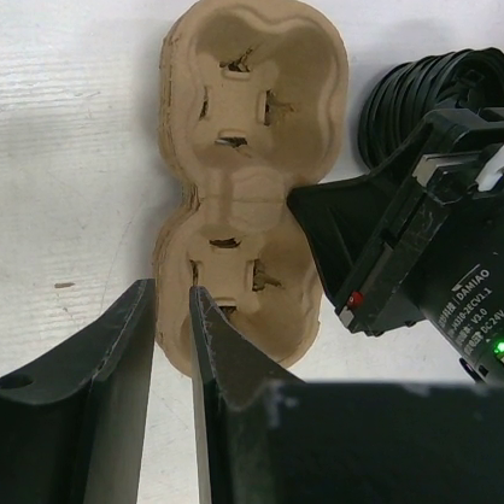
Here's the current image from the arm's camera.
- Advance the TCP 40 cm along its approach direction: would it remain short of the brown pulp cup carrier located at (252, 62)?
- no
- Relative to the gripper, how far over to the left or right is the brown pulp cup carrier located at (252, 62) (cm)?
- About 4.2 cm to the right.
